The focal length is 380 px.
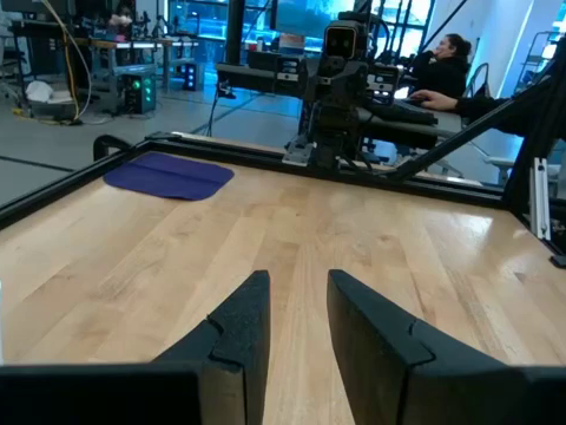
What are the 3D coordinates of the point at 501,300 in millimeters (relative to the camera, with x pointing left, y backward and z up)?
(-250, -448, -101)

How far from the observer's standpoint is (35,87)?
4.178m

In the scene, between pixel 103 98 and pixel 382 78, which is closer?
pixel 382 78

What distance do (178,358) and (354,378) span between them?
0.043 metres

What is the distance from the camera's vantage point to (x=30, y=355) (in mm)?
279

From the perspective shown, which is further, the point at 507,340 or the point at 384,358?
the point at 507,340

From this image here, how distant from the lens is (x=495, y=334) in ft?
1.270

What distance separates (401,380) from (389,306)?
0.021m

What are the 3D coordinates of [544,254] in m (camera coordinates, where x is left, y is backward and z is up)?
(-0.383, -0.578, -0.062)

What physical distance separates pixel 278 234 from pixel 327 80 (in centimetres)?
23.8

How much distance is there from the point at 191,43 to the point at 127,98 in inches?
42.49

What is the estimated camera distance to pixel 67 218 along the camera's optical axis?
0.478 metres

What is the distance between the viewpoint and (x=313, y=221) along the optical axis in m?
0.574

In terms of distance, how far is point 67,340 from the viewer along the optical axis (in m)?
0.297

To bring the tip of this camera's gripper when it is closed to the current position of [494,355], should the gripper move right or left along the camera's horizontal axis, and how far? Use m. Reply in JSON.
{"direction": "right", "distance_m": 0.191}

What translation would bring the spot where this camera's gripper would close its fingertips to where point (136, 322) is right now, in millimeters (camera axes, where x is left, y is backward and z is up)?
(134, -219, -77)

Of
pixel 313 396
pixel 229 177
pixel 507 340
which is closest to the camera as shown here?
pixel 313 396

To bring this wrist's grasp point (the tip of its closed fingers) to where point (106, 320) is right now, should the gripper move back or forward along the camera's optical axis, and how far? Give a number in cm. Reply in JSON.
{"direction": "forward", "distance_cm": 21.5}

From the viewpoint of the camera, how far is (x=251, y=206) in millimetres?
593

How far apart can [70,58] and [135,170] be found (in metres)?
4.489

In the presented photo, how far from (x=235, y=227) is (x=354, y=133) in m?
0.340

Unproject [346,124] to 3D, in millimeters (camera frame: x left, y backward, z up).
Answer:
(-117, -725, 164)

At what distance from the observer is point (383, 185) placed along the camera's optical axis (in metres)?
0.749

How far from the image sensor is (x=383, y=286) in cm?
43.8

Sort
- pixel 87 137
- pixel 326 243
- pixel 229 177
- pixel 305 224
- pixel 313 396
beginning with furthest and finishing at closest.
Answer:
pixel 87 137 → pixel 229 177 → pixel 305 224 → pixel 326 243 → pixel 313 396

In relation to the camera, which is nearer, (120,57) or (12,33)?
(12,33)

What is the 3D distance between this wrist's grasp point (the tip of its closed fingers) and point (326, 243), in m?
0.410
